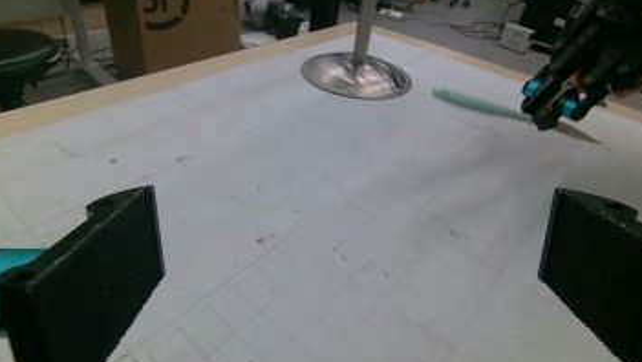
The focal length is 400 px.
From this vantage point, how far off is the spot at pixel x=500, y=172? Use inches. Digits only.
15.4
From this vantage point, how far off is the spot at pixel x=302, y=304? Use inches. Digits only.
9.5
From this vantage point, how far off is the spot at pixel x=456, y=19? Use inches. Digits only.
136.5
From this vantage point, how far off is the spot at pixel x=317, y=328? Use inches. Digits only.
9.0
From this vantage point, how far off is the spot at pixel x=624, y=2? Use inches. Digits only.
12.2
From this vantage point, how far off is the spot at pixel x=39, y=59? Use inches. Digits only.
38.0
